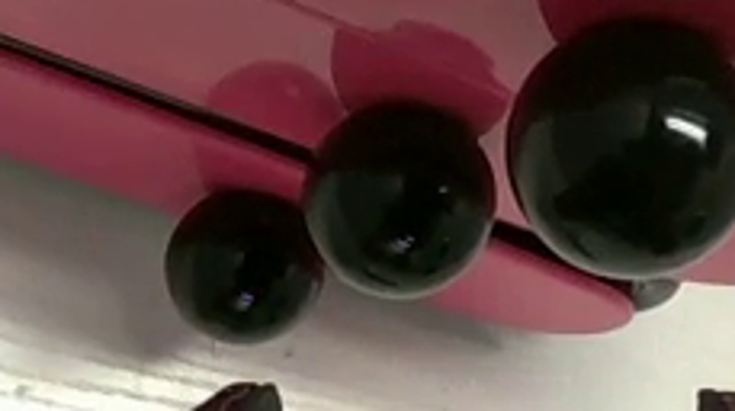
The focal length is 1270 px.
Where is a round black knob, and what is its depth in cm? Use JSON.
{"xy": [633, 146], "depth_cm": 13.7}
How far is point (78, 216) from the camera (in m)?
0.264
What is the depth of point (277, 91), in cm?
19.2
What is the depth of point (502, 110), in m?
0.182
